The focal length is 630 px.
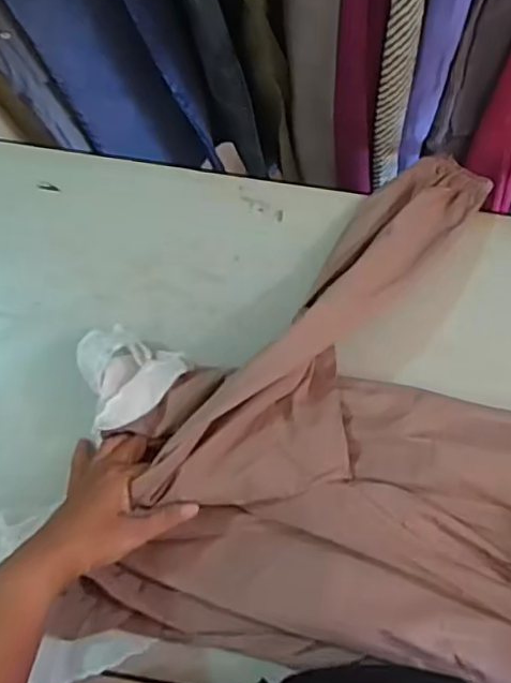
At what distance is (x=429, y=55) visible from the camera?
1.626ft

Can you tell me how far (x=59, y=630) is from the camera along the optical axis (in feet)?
1.797

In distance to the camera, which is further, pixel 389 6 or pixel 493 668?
pixel 493 668

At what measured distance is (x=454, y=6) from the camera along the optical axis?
0.436 m

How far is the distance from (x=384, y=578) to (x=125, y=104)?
56.9cm

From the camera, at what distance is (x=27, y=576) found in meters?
0.482

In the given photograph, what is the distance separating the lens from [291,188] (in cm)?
65.7

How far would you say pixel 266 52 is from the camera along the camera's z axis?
0.573 metres

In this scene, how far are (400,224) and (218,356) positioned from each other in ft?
0.703

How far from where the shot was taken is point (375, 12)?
45.9 cm

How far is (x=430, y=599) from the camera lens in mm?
514

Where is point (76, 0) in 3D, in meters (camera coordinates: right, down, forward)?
(-0.162, -0.315, 0.554)

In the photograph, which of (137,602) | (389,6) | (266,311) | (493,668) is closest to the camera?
(389,6)

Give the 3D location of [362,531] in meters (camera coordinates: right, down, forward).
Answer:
(0.089, 0.142, 0.526)

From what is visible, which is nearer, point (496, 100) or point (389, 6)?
point (389, 6)

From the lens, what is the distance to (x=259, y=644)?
55.0 centimetres

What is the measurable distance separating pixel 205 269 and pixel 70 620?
0.992ft

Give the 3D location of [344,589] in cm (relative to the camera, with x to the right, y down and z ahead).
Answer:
(7.5, 18.5, 53.0)

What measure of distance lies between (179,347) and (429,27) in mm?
363

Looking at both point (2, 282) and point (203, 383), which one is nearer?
point (203, 383)

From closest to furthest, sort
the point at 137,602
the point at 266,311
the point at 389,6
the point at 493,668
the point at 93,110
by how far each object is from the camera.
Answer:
the point at 389,6
the point at 493,668
the point at 137,602
the point at 266,311
the point at 93,110

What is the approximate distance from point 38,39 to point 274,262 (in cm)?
32.8

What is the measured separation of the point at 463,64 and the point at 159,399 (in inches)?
15.66
